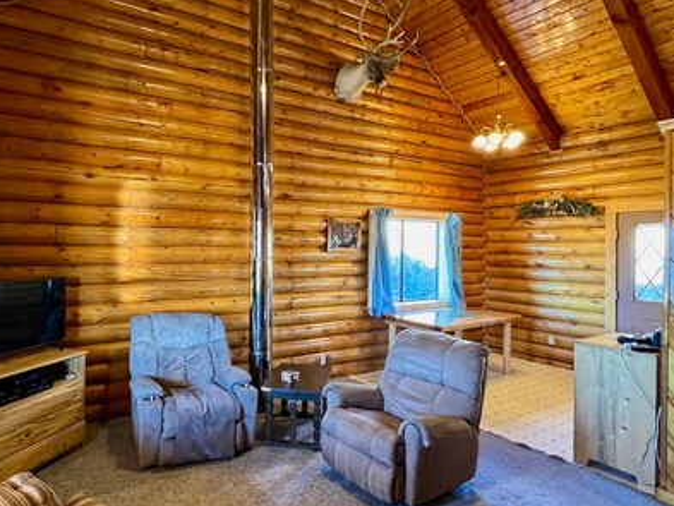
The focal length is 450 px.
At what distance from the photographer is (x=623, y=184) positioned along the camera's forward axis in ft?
20.3

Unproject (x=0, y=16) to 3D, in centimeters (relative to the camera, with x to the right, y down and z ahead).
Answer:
(-270, -190, 327)

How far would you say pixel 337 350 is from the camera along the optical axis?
5691 mm

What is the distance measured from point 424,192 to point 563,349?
2.79 meters

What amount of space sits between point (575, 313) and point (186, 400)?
540 cm

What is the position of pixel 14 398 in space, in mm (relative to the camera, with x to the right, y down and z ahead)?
(-2155, 973, 2763)

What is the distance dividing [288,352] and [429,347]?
2345 mm

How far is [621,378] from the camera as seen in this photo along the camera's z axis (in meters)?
3.38

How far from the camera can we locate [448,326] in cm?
542

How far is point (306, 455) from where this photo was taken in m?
3.50

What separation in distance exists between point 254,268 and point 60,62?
2.49 meters

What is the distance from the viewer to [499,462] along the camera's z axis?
3582 mm

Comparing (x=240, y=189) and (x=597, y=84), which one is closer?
(x=240, y=189)

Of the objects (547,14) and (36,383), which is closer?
(36,383)

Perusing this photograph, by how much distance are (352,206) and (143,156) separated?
8.69 ft

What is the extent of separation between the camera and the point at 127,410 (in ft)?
13.3

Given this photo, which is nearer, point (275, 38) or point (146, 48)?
point (146, 48)

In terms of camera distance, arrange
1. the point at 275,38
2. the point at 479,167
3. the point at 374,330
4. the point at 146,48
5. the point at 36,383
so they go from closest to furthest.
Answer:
1. the point at 36,383
2. the point at 146,48
3. the point at 275,38
4. the point at 374,330
5. the point at 479,167

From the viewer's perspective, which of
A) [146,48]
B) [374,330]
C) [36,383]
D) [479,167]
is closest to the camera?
[36,383]

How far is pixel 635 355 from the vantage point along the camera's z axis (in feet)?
10.9

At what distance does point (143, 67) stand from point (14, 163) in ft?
4.79

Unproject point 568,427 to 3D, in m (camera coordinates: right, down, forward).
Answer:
(1.99, 1.54, 4.36)

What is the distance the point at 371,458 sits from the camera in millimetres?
2873
